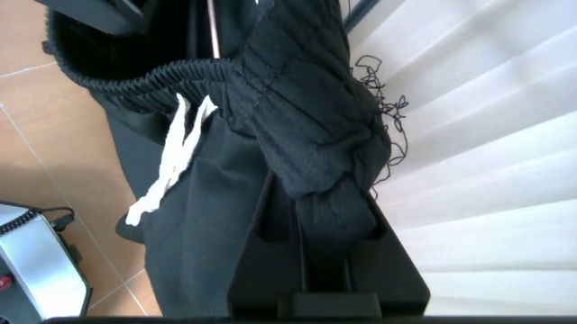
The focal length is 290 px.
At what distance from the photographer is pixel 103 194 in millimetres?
1006

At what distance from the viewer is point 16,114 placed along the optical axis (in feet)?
3.137

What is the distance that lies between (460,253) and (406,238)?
7.46 inches

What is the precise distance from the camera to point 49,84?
1.025m

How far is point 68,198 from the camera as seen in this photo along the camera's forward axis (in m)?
0.958

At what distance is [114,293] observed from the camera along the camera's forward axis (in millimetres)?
942

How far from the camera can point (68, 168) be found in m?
0.982

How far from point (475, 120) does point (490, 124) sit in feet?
0.114

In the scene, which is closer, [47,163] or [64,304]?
[64,304]

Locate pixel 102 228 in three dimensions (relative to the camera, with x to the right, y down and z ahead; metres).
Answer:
(-0.618, 0.217, 0.977)

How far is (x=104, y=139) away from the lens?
1.055 m

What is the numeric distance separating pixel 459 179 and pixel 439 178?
0.060m

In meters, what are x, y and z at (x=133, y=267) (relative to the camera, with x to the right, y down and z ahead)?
(-0.517, 0.354, 0.989)

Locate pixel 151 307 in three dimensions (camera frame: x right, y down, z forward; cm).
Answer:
(-45.7, 48.7, 98.5)

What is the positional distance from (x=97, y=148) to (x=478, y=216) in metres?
1.258

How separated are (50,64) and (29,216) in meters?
0.631

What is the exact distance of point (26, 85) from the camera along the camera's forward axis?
3.256ft

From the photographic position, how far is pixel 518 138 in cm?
65.1

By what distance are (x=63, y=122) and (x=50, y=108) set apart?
0.218 feet

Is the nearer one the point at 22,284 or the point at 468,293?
the point at 22,284

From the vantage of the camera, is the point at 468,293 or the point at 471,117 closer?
the point at 471,117
